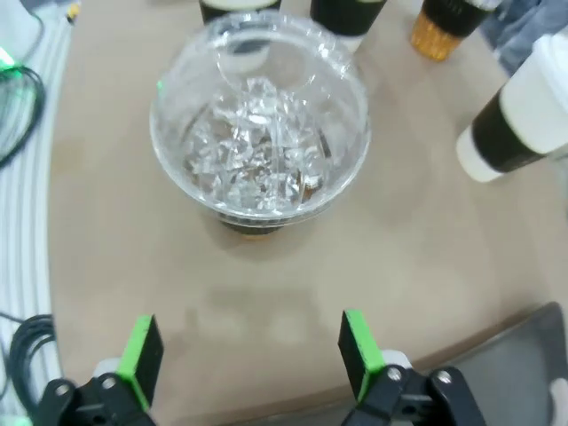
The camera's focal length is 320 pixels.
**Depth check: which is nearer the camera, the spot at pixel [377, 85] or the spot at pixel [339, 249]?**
Of the spot at pixel [377, 85] and the spot at pixel [339, 249], the shallower in depth is the spot at pixel [339, 249].

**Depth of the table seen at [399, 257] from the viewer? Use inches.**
The distance between the lens and the table seen at [399, 257] is 10.6 inches.

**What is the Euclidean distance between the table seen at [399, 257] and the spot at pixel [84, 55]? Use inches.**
The 3D distance between the table seen at [399, 257] and the spot at pixel [84, 55] comes to 16.0 inches.

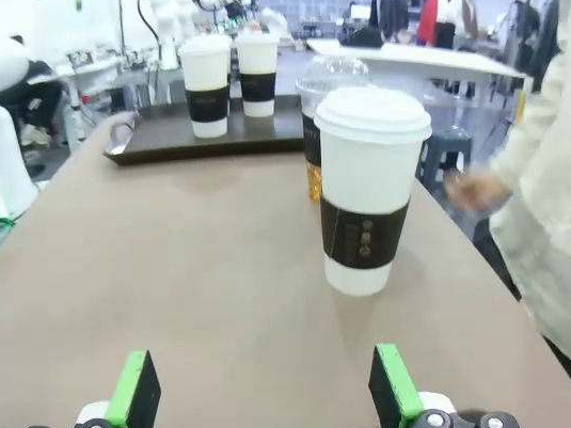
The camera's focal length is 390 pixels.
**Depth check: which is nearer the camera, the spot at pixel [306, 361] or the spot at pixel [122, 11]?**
Of the spot at pixel [306, 361] and the spot at pixel [122, 11], the shallower in depth is the spot at pixel [306, 361].

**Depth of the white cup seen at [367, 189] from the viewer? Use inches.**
The distance between the lens and the white cup seen at [367, 189] is 11.0 inches.

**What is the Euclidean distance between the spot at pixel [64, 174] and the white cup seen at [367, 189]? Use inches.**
The 3D distance between the spot at pixel [64, 174] and the white cup seen at [367, 189] comes to 22.0 inches.

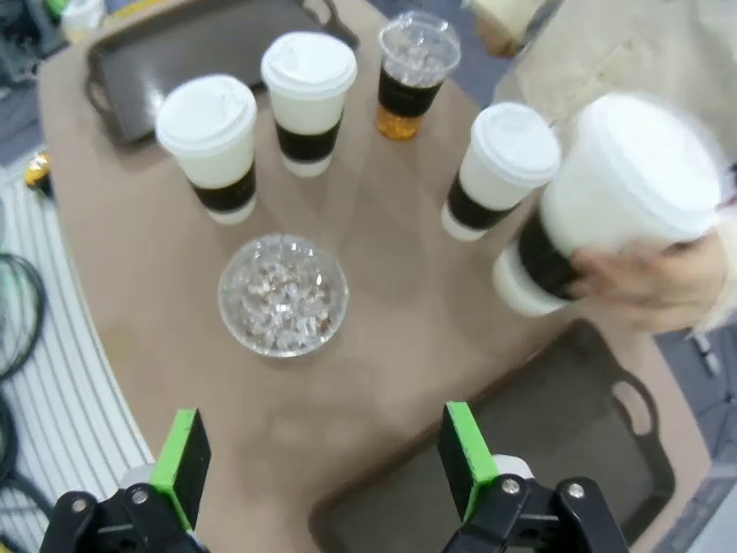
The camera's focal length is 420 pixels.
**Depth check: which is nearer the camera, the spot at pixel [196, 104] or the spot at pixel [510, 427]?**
Of the spot at pixel [196, 104] and the spot at pixel [510, 427], the shallower in depth is the spot at pixel [196, 104].

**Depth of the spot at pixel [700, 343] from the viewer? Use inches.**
The distance between the lens and the spot at pixel [700, 343] is 60.3 inches.

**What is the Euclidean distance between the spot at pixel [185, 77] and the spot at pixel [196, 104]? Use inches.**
The 3D distance between the spot at pixel [185, 77] and the spot at pixel [196, 104] comes to 11.2 inches.

